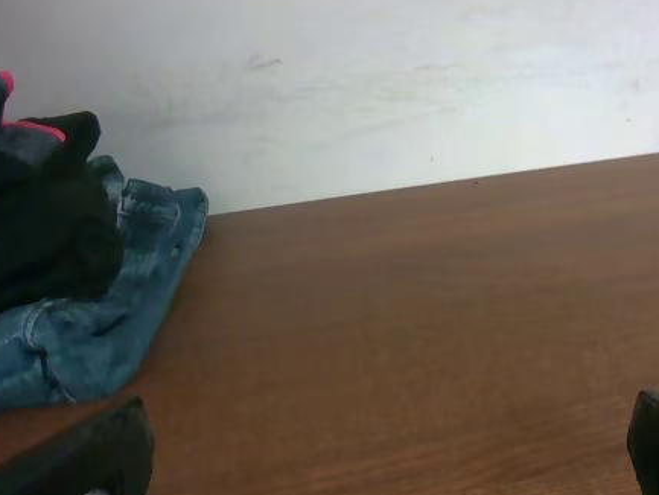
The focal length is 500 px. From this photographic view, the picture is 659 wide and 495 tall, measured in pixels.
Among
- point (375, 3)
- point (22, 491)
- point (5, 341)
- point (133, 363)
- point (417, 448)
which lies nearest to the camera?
point (22, 491)

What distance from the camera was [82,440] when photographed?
0.081m

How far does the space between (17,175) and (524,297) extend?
0.403 m

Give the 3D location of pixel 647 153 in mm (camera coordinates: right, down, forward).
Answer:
(434, -130, 622)

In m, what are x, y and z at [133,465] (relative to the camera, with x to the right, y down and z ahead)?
(-0.035, 0.039, 0.094)

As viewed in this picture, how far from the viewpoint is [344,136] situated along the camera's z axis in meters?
0.606

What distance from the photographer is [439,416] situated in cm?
31.4

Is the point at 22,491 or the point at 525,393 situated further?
the point at 525,393

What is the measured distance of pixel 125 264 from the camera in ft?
1.458

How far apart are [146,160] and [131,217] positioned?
165mm

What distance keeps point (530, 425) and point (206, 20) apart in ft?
1.642

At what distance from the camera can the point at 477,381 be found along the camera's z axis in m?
0.334

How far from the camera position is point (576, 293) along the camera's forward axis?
0.398 metres

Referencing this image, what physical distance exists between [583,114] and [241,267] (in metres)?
0.461

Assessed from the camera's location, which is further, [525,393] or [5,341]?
[5,341]

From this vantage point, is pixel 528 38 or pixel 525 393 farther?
pixel 528 38

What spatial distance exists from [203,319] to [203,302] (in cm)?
2.6

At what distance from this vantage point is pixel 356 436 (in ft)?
1.026

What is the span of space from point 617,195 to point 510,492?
41.3 centimetres

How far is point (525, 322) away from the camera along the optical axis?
377 mm

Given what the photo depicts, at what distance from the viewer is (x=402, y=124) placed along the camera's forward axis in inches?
23.59

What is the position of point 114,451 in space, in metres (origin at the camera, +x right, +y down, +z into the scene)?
(-0.036, 0.034, 0.088)

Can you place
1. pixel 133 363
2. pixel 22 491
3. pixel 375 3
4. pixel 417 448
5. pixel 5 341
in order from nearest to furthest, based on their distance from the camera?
1. pixel 22 491
2. pixel 417 448
3. pixel 5 341
4. pixel 133 363
5. pixel 375 3
